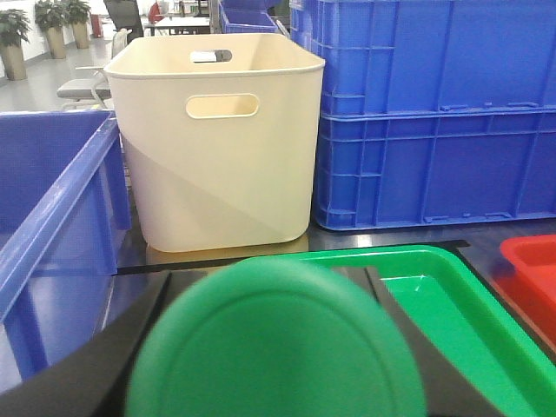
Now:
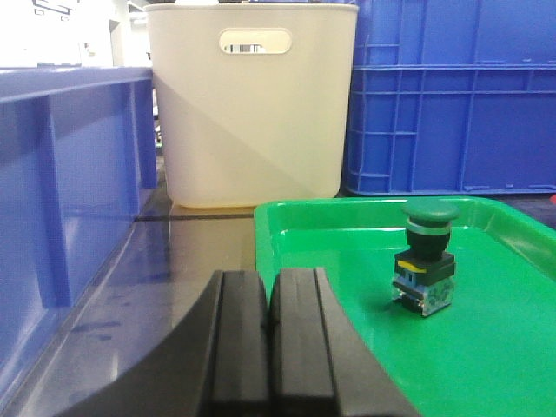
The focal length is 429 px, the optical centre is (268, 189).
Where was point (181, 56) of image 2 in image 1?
[148, 123]
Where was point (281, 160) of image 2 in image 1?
[252, 209]
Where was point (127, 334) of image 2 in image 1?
out of view
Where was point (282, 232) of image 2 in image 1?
hidden
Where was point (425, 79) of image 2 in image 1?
[390, 127]
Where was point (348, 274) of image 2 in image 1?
hidden
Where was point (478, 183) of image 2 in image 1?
[438, 214]
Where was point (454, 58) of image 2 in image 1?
[419, 105]
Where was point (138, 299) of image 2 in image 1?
hidden
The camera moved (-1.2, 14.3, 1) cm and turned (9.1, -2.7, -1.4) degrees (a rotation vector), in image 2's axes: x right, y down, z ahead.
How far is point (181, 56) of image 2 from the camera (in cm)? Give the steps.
Match in image 1: (148, 123)
Lens distortion: small
Corrected for the turn = (148, 123) rotated by (-9.1, 2.7, 1.4) degrees = (172, 189)
Parallax in y = 189 - 56 = 133 px
Pixels from centre = 189 - 189 = 0 px
Depth = (focal length · move down - pixels from centre · move ahead) / parallax = (429 · 14.3 - 0 · 1) / 133 = (6134.7 - 0) / 133 = 6134.7 / 133 = 46.1 cm
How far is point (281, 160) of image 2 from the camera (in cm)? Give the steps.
Match in image 1: (252, 209)
Lens distortion: small
Corrected for the turn = (252, 209) rotated by (-9.1, 2.7, 1.4) degrees = (271, 278)
Parallax in y = 278 - 160 = 118 px
Pixels from centre = 278 - 189 = 89 px
Depth = (focal length · move down - pixels from centre · move ahead) / parallax = (429 · 14.3 - 89 · 1) / 118 = (6134.7 - 89) / 118 = 6045.7 / 118 = 51.2 cm
